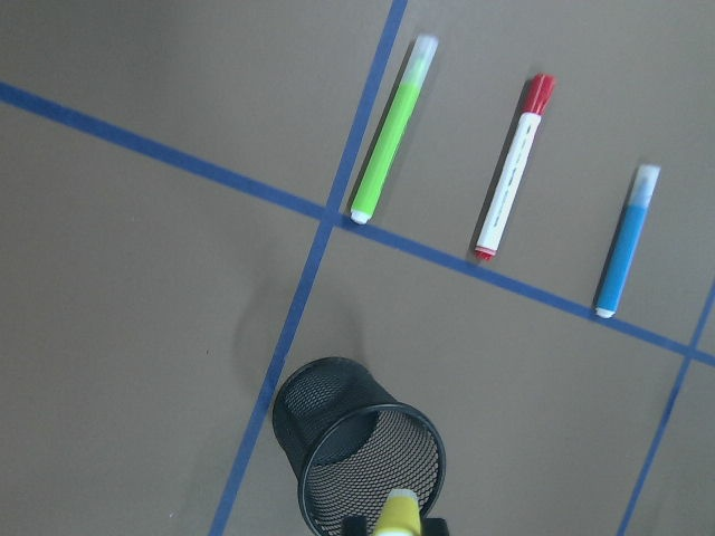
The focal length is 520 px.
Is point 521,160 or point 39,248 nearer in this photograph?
point 39,248

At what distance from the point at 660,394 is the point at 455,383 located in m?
0.234

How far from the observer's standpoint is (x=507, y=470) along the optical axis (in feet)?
1.491

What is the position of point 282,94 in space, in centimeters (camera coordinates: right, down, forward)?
(-5.0, -11.6, 34.1)

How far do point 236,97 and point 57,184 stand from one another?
11.9cm

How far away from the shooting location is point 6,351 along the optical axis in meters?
0.309

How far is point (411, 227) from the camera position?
388 millimetres

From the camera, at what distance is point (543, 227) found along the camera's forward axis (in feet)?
1.403

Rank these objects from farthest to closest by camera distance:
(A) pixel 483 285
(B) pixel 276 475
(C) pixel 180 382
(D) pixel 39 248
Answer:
1. (A) pixel 483 285
2. (B) pixel 276 475
3. (C) pixel 180 382
4. (D) pixel 39 248

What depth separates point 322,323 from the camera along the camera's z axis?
0.375 m

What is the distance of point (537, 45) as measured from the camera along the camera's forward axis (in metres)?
0.399

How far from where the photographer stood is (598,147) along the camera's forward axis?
434mm

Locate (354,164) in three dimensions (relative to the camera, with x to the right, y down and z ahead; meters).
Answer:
(-0.002, -0.074, 0.365)

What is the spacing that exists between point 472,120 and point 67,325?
1.022 ft

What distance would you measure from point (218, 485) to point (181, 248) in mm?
170

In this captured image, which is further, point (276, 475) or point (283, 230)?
point (276, 475)

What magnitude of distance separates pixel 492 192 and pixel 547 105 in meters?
0.083

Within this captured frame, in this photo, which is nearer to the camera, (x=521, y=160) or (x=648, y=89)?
(x=521, y=160)

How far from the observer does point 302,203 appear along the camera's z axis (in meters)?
0.357

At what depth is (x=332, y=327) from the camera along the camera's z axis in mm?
378

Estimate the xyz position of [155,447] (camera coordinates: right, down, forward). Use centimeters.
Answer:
(-13.5, 11.9, 34.8)

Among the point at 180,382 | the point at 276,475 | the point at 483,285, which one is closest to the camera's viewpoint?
the point at 180,382

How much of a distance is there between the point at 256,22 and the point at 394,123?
4.33 inches
